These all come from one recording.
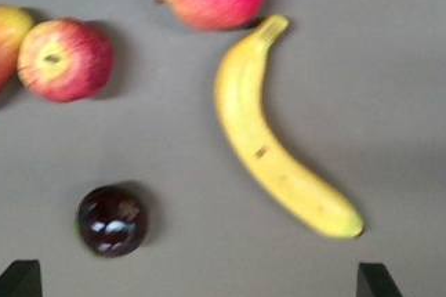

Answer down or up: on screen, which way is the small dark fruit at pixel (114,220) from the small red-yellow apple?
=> down
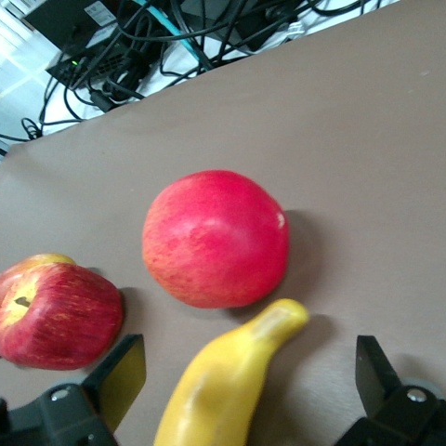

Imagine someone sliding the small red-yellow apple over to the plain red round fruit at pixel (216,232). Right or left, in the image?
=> right
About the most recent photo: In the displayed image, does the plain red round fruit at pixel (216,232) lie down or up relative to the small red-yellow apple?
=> up
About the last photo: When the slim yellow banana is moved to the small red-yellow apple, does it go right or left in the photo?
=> left
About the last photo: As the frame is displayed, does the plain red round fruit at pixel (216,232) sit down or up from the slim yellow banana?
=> up
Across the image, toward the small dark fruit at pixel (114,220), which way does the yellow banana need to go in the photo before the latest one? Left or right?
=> left
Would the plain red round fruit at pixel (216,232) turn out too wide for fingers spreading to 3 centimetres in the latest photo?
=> yes
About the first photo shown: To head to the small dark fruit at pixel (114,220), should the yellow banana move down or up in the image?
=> down
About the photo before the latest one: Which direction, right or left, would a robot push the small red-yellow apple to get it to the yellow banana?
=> right
